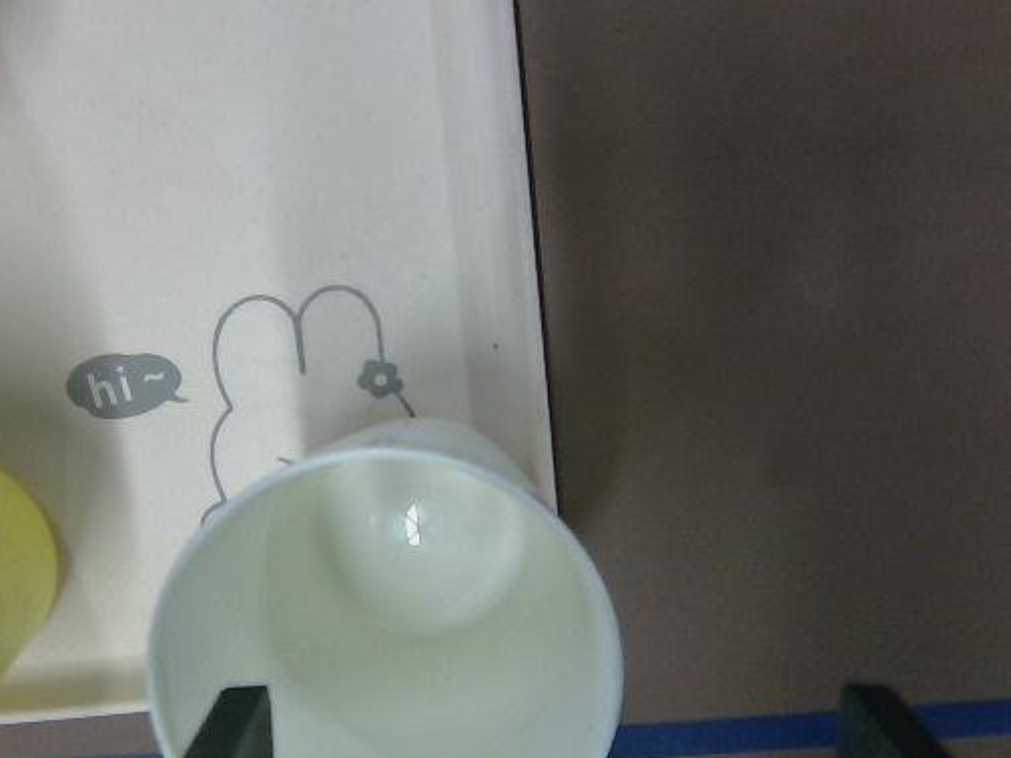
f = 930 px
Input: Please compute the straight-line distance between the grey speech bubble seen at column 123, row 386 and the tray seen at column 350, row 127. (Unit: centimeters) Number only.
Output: 8.4
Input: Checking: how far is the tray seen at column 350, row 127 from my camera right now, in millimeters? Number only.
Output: 220
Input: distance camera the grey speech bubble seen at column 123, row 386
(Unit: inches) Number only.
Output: 9.0
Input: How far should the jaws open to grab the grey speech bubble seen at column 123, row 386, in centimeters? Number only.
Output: 1.6
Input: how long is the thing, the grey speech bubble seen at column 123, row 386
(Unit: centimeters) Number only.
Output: 2.9
